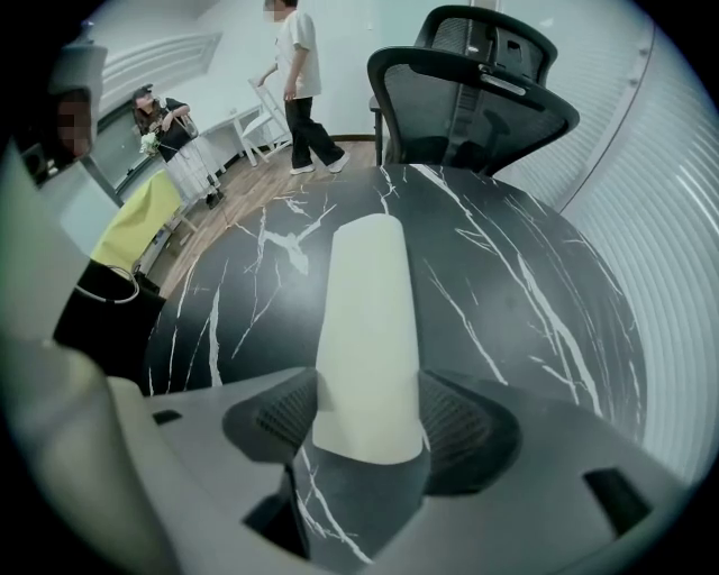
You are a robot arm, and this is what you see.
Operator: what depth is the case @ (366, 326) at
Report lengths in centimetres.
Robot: The case @ (366, 326) sits about 10.4 cm away.
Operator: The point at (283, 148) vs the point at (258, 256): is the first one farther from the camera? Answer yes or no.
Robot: Yes.
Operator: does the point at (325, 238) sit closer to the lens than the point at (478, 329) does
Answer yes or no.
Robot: No.
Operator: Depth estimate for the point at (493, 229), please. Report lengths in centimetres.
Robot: Estimated at 16.2 cm.
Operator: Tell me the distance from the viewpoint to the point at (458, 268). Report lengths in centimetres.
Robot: About 14.1 cm.
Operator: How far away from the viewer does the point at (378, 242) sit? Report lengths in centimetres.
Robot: It's roughly 11.7 cm from the lens.
